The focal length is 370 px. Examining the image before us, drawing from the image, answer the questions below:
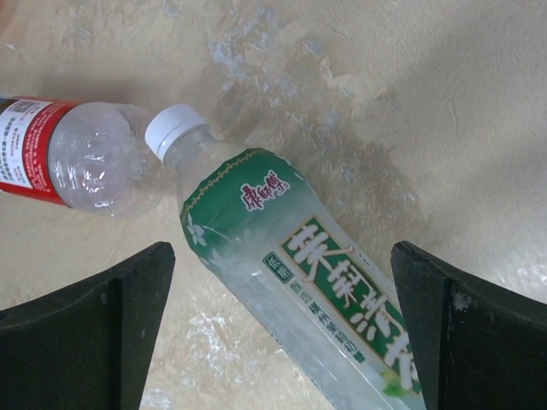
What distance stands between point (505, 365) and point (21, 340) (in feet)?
0.300

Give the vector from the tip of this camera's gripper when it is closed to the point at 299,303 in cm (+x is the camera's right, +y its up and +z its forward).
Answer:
(0.7, -2.1, -0.4)

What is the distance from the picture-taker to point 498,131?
169 millimetres

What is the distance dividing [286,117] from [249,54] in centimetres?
4.1

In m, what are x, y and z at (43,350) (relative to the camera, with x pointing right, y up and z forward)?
(-0.044, -0.028, 0.071)

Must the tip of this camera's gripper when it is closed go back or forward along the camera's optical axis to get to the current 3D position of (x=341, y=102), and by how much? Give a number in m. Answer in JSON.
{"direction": "forward", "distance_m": 0.043}

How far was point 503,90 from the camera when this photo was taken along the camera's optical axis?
16.5cm

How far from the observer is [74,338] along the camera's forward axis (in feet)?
0.267

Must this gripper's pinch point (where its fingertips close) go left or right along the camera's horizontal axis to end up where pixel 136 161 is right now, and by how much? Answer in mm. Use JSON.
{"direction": "left", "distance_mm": 76}

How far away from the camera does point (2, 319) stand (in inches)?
3.01

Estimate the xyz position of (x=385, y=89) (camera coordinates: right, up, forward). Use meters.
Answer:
(0.056, 0.058, 0.184)

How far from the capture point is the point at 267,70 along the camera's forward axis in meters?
0.204

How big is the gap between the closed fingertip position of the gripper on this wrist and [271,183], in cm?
2.7

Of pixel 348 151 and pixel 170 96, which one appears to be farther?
pixel 170 96

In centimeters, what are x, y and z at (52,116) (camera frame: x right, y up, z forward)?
(-11.4, 4.6, 19.3)

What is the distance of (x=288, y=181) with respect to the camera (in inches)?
6.15

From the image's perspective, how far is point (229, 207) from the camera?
0.491ft

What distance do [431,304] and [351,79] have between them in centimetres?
12.4

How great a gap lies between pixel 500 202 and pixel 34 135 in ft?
0.768

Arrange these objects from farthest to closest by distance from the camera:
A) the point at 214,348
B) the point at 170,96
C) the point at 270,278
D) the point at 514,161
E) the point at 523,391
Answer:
the point at 214,348 → the point at 170,96 → the point at 514,161 → the point at 270,278 → the point at 523,391

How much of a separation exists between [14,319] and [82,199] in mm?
128

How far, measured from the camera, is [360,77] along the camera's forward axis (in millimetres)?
187

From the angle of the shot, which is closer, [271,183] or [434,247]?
[271,183]

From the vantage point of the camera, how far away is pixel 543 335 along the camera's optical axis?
0.060m

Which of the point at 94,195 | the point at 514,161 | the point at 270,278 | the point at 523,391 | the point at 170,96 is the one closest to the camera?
the point at 523,391

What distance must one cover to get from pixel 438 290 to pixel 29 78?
0.299m

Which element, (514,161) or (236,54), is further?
(236,54)
